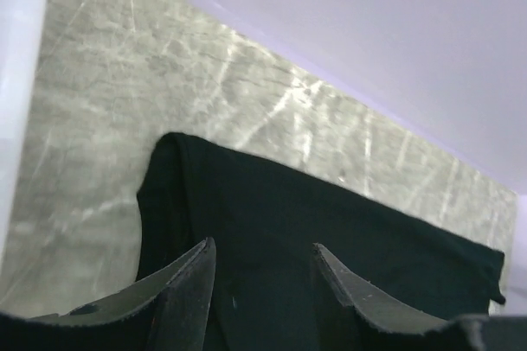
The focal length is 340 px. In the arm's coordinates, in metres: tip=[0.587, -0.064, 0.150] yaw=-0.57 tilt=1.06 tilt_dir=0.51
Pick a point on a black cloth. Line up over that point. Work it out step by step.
Black cloth: at (264, 211)
Going straight down, the gripper lands at: (158, 232)
Offset right in the picture ≈ 0.095 m
Offset up in the picture ≈ 0.015 m
Picture right, in the arm's axes = (cos(yaw), sin(yaw)) = (cos(-0.57), sin(-0.57)) = (0.842, -0.540)
Picture up, in the arm's axes = (-sin(yaw), cos(yaw)) = (0.540, 0.842)
Move = offset right * picture right + offset up * picture up = 0.095 * (0.842, -0.540) + 0.015 * (0.540, 0.842) = (0.088, -0.039) m
New position = tip + move = (0.587, -0.064) + (0.088, -0.039) = (0.675, -0.103) m
Distance to move = sqrt(0.088^2 + (-0.039)^2) = 0.096 m
Lined up to begin with (within 0.02 m)? 0.096 >= 0.02, so no
